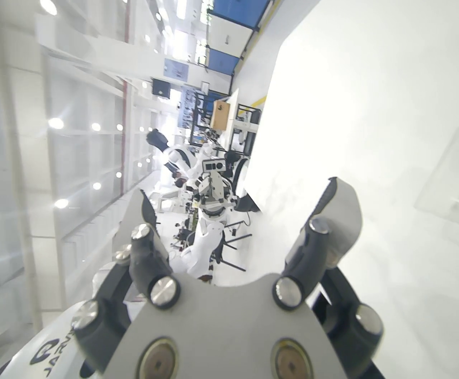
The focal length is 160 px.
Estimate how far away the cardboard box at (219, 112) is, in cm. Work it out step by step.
Physical size ≈ 32.1 cm
Edges: (217, 129), (222, 101)
Size in the image = √((222 − 217)² + (129 − 101)²) = 28 px
Distance from the camera = focal length × physical size / size in the image = 160 × 32.1 / 28 = 183.4 cm
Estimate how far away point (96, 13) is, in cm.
318.9
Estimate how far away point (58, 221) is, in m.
2.937
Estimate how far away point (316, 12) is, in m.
0.411
